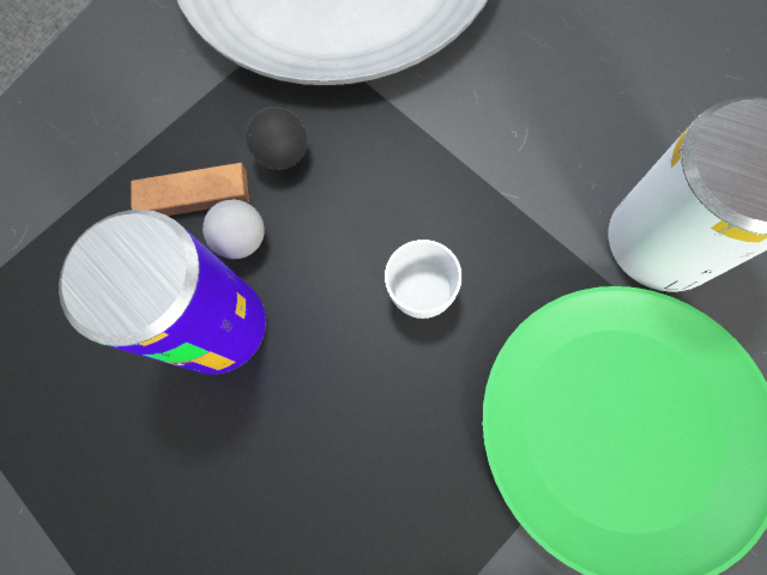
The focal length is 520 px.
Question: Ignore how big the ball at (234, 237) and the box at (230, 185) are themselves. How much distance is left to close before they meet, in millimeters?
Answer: 9 mm.

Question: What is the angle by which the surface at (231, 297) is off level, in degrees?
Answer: 90°.

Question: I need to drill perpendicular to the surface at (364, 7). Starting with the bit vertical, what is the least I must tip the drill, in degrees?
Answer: 0°.

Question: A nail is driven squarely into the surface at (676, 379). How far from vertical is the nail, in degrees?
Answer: 0°.

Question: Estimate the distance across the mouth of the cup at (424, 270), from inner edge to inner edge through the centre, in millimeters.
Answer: 44 mm.

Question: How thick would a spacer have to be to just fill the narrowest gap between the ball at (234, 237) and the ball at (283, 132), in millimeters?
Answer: 31 mm.

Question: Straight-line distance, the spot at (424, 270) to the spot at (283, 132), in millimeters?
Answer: 132 mm.

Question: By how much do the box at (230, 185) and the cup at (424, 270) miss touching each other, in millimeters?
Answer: 119 mm.

